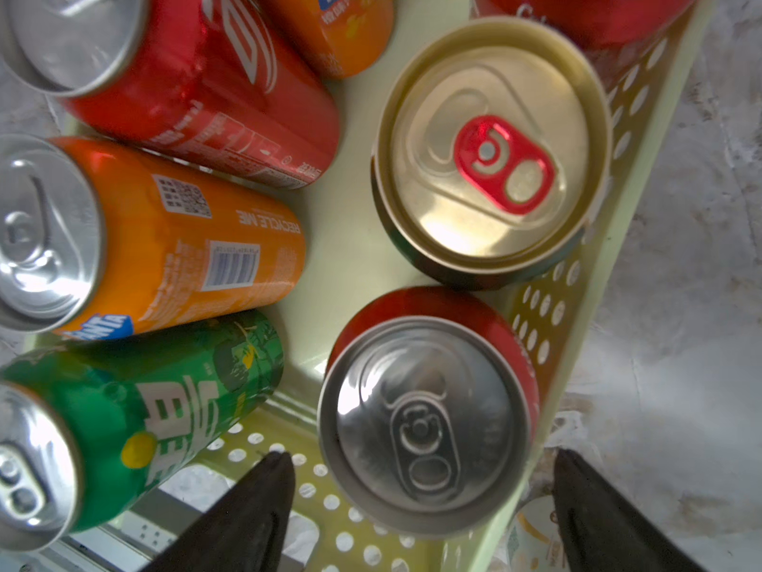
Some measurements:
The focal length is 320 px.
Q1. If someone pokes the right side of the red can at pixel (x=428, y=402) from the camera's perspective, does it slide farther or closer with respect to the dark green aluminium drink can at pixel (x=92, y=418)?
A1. closer

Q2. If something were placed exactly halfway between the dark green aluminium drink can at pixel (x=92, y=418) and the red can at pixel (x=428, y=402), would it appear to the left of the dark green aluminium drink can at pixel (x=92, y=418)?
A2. no

